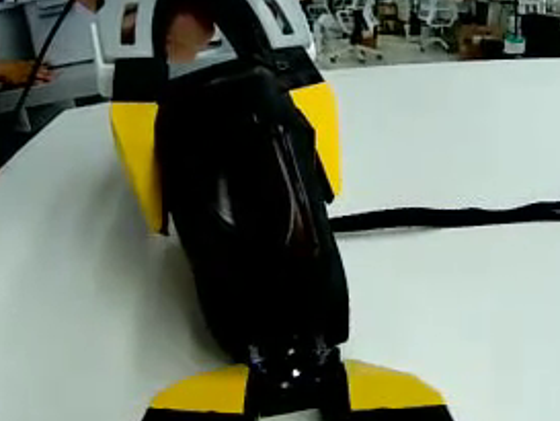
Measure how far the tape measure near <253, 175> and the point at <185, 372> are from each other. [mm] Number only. 72
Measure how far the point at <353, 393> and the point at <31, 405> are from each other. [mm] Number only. 109
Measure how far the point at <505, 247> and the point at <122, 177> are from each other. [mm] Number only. 244
